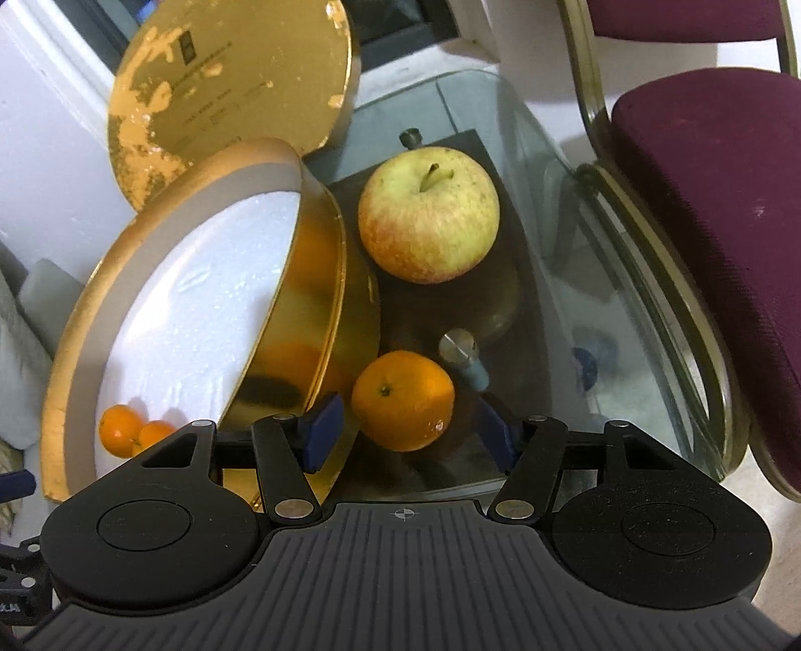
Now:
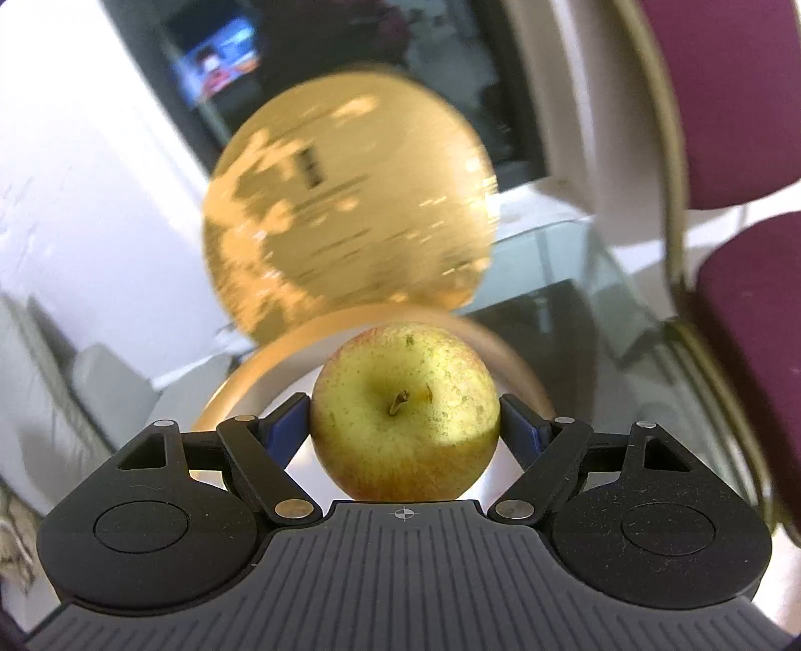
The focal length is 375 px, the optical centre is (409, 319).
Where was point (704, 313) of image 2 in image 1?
[619, 143]
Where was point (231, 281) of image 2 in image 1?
[125, 166]
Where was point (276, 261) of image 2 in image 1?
[158, 137]
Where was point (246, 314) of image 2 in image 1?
[137, 192]
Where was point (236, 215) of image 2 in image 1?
[130, 105]
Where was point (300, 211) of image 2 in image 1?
[178, 86]
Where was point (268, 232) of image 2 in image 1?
[153, 112]
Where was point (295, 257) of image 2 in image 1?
[173, 128]
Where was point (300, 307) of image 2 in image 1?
[176, 175]
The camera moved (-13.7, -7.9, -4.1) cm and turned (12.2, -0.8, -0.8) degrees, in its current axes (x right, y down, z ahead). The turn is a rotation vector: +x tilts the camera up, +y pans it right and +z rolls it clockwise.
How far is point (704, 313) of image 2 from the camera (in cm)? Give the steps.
Match in image 1: (619, 143)
Lens distortion: too large to triangulate
Depth ~ 30.7 cm
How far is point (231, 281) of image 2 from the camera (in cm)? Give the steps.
Match in image 1: (125, 166)
Lens distortion: too large to triangulate
Depth ~ 43.8 cm
